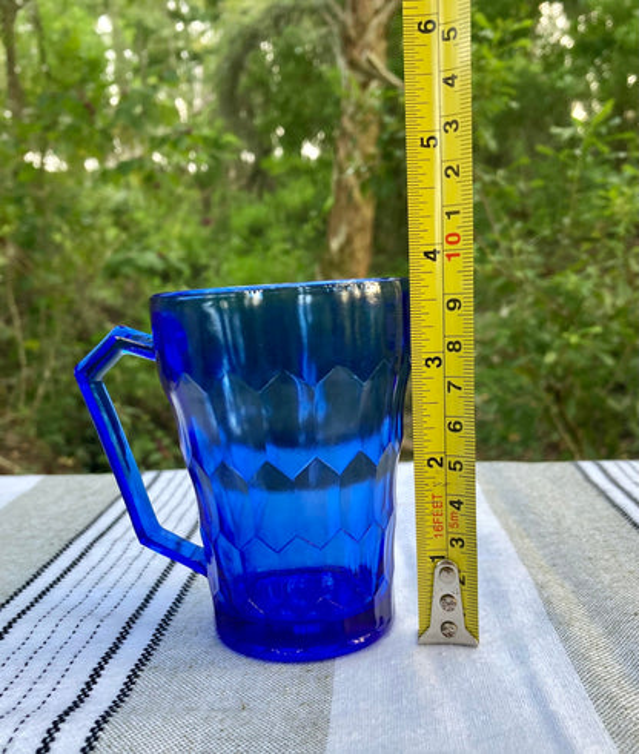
1. 10 centimeters wide hole, the cobalt blue glass mug at x=278, y=453 pass or not
(yes/no)
Yes
2. For this image, determine the depth of the mug base at x=306, y=628. Use cm. No need to be exact. Number only.
28
3. Find the distance between the cobalt blue glass mug at x=278, y=453 and the glass mug handle at x=122, y=446. Use cm. No need to be exact. Number only.
5
4. Can u tell how long the mug base at x=306, y=628 is
Use cm. No need to be exact. Number only.
4
5. Length of the mug rim at x=269, y=289 (longest side), in cm? No need to be exact. Number only.
6
